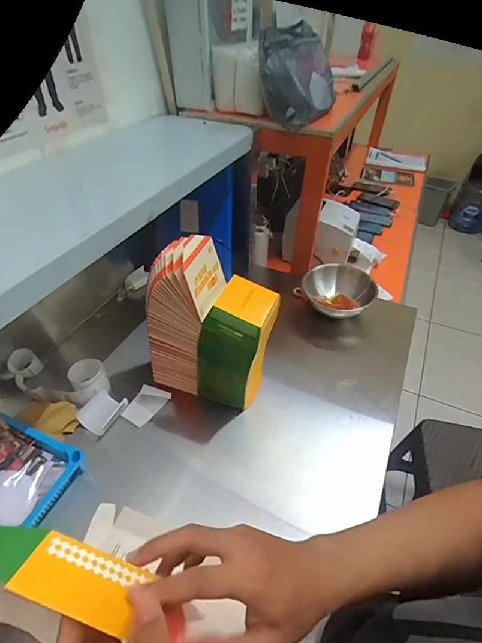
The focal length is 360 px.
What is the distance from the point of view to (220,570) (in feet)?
0.903

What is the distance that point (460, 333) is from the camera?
2169mm

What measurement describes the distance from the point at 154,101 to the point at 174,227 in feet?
1.044

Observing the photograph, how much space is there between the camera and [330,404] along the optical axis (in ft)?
2.576

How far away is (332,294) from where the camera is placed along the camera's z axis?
1.032 m

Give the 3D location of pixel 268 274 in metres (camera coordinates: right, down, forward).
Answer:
(0.089, -0.154, 1.184)

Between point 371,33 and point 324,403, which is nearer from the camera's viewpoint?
point 324,403

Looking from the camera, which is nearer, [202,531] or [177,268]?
[202,531]

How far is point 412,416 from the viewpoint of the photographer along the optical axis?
71.29 inches

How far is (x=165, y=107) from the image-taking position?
968mm

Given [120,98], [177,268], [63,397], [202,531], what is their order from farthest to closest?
[120,98] > [63,397] > [177,268] > [202,531]

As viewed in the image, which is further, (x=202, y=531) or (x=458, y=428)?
(x=458, y=428)

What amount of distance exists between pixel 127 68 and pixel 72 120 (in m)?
0.200

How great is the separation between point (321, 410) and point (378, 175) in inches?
54.61

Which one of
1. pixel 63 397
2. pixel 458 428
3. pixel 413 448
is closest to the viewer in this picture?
pixel 63 397

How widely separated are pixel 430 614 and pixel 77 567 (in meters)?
0.264

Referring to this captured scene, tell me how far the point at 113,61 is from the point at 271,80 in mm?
352

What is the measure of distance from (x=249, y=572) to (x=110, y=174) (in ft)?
2.920

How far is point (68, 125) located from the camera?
74.9 centimetres

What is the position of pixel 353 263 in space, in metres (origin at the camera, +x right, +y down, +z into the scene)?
(0.387, -0.201, 1.246)

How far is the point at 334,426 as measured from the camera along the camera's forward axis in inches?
31.23

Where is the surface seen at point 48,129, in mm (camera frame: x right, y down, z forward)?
(-378, -376, 712)

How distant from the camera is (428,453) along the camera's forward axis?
1.024 meters
